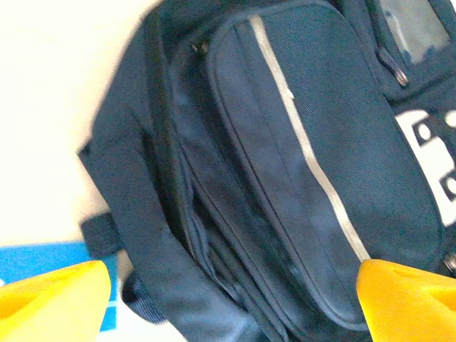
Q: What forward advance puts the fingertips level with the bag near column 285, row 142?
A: 116 millimetres.
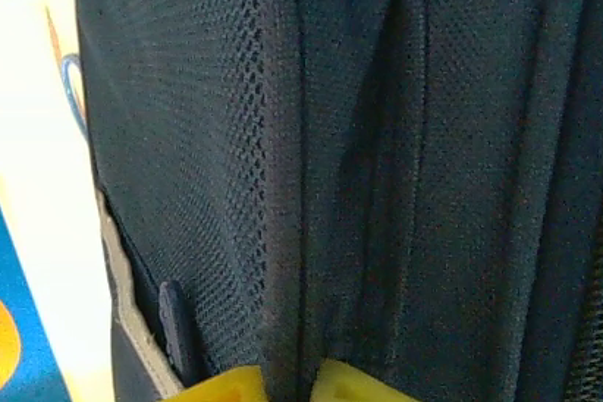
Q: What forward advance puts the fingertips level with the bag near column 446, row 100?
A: 27 millimetres.
